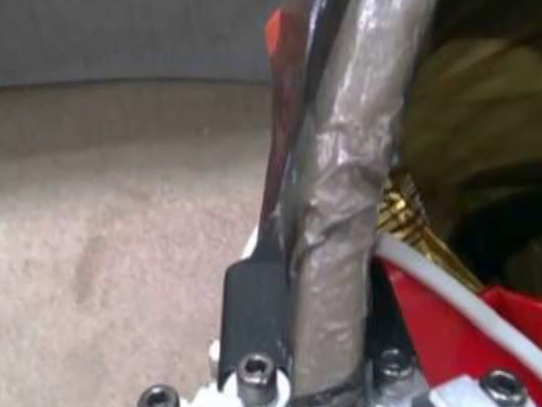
How far away does point <54, 52> sit from the point where this was shot?
694 millimeters.
Which is more close to camera, point <57, 293> or point <147, 154>?
Point <57, 293>.
What's the straight distance from point <57, 293> over to point <12, 2>?
322 millimeters.
